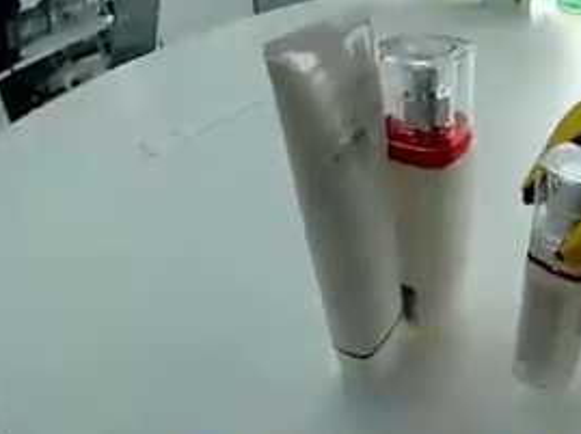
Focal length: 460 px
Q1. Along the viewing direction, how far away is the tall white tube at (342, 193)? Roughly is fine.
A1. around 17 cm

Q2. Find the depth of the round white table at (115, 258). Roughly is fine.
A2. around 38 cm

